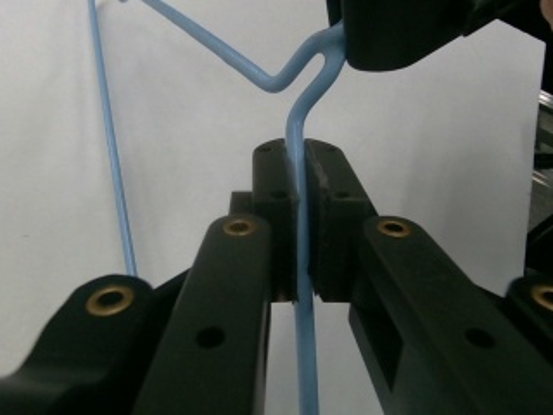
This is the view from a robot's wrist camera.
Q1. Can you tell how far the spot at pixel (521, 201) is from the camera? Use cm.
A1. Its depth is about 26.8 cm.

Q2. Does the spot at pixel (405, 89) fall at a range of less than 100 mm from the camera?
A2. Nope

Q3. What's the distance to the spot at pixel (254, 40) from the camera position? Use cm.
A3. It's 27.1 cm away.

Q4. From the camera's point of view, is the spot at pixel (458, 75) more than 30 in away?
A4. Nope

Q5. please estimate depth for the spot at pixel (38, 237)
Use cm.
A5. 17.2 cm or so.

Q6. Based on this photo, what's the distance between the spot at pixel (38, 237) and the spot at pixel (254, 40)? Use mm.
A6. 192 mm

